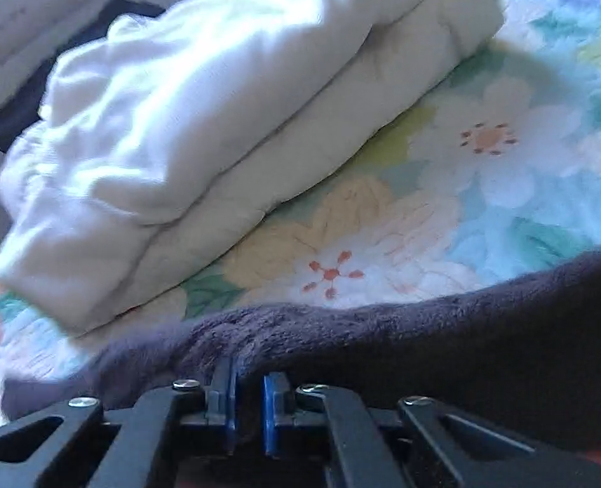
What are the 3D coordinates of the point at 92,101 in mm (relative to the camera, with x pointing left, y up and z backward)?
(176, 125, -367)

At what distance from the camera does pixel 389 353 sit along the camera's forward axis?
134 millimetres

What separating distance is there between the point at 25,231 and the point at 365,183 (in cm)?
24.7

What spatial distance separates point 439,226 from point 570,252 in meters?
0.086

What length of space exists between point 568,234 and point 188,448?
253mm

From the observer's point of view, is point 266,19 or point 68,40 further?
point 68,40

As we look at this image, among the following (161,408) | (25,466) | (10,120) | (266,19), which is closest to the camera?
(25,466)

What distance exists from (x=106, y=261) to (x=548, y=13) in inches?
19.75

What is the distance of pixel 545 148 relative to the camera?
30.6 cm

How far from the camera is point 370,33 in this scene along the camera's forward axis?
0.359 metres

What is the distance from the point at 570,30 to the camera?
1.281ft

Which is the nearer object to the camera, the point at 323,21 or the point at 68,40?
the point at 323,21

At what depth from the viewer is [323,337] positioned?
133 millimetres

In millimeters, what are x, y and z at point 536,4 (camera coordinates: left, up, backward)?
(-277, 273, -444)

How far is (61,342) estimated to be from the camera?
0.355m

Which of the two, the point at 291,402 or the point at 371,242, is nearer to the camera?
the point at 291,402

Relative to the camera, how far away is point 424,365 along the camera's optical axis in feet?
0.442

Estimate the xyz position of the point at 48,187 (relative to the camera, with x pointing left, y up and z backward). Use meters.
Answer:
(0.182, 0.043, -0.309)

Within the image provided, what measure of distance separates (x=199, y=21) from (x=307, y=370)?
365 millimetres

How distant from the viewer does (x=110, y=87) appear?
1.216 ft

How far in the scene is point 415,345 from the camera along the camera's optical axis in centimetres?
13.4

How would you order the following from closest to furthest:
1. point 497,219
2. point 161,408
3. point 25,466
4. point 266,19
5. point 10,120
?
point 25,466 < point 161,408 < point 497,219 < point 266,19 < point 10,120

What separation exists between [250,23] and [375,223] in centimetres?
18.1
